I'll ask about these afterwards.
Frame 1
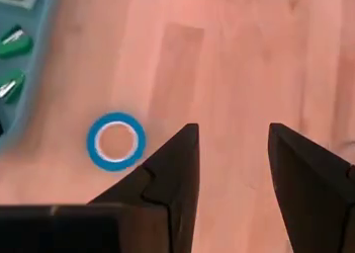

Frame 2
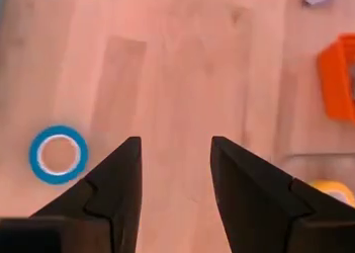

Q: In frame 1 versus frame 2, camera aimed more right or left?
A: Left
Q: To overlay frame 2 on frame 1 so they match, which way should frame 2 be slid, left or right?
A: Right
